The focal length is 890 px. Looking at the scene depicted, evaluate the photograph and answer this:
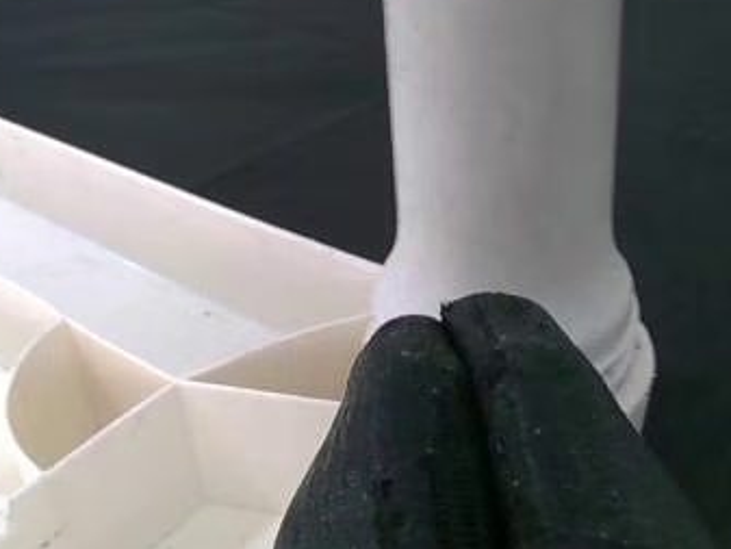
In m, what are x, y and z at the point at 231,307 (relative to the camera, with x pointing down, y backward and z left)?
(0.009, -0.237, 0.036)

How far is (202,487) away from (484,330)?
11.6cm

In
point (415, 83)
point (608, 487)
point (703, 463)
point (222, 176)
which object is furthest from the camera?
point (222, 176)

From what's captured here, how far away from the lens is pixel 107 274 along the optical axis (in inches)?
10.23

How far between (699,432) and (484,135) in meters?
0.109

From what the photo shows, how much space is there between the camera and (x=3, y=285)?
23.3cm

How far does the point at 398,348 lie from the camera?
0.082 metres

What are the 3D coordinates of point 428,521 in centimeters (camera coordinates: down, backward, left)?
(1.7, -6.3, -0.4)

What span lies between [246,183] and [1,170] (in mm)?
88

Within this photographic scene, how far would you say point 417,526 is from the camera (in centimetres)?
6.2

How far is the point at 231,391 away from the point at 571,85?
0.088m

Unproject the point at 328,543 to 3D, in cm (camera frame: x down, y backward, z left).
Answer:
(1.9, -6.3, 0.3)

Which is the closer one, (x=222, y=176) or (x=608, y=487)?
(x=608, y=487)

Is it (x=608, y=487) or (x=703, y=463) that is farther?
(x=703, y=463)

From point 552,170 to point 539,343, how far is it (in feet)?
0.276

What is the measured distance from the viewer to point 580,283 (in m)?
0.174

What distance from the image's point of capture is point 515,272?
168 millimetres

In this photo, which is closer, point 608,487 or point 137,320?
point 608,487

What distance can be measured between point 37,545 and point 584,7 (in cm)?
13.3

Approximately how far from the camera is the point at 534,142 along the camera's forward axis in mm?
154

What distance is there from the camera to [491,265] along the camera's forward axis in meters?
0.168

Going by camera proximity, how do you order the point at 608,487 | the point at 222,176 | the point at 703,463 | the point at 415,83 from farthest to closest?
the point at 222,176 > the point at 703,463 > the point at 415,83 > the point at 608,487

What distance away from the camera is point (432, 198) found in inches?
6.51
